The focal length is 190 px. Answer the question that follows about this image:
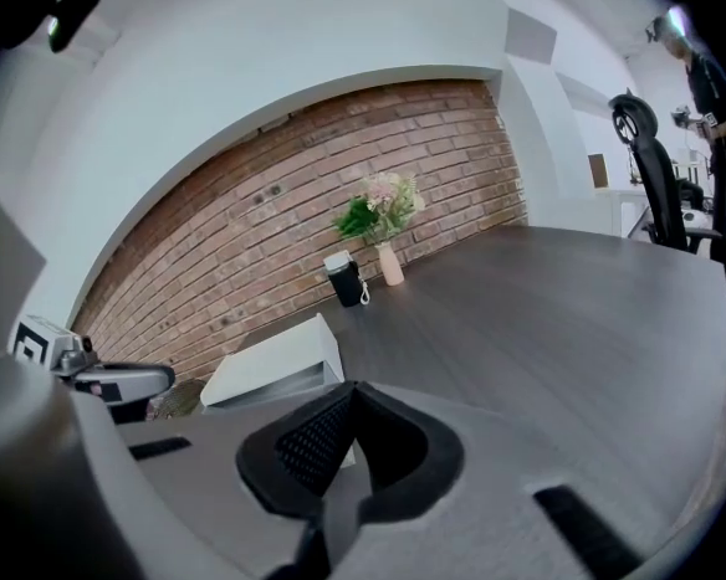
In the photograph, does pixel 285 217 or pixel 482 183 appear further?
pixel 482 183

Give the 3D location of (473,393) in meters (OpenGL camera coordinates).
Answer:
(0.129, -0.120, -0.186)

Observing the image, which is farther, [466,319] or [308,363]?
[466,319]

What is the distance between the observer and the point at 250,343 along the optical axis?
0.594 metres

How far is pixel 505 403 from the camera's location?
157 millimetres

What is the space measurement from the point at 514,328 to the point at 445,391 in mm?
146

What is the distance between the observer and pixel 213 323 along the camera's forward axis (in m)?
0.677

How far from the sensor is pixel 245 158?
520 mm

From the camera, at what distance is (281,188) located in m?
0.576

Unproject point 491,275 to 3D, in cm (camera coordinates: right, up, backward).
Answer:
(30.1, 3.5, -39.2)

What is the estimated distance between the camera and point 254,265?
63.8 cm

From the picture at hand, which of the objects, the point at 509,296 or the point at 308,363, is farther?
the point at 509,296

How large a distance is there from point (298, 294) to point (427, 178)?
0.660 m

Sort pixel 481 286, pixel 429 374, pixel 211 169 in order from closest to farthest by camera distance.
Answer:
pixel 429 374
pixel 481 286
pixel 211 169

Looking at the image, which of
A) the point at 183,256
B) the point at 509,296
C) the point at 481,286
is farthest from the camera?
the point at 183,256

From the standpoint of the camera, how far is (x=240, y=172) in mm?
532

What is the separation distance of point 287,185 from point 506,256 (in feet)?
2.362

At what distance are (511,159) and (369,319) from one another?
97.3 cm

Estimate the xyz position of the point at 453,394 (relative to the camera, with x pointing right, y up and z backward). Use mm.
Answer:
(109, -125, -197)

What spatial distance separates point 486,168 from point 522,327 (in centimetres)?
76.2

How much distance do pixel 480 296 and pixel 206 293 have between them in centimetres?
93.0

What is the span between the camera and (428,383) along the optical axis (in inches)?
8.92

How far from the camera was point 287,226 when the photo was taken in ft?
2.027
